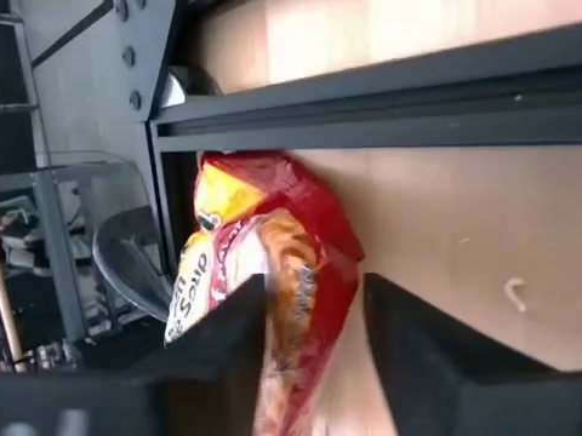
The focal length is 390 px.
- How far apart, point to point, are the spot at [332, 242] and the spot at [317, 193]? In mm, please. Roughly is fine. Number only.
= 21
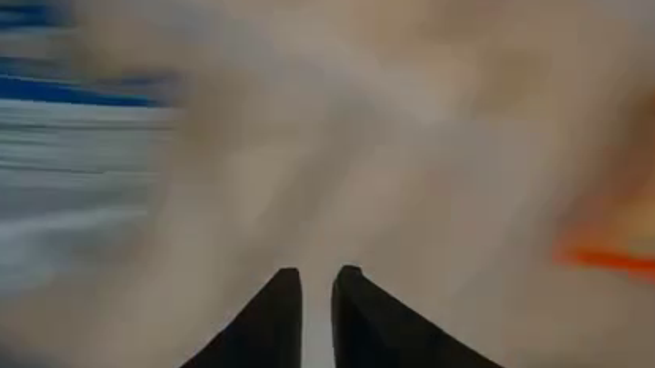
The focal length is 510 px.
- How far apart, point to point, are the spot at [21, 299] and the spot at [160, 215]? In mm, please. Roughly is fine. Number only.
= 98
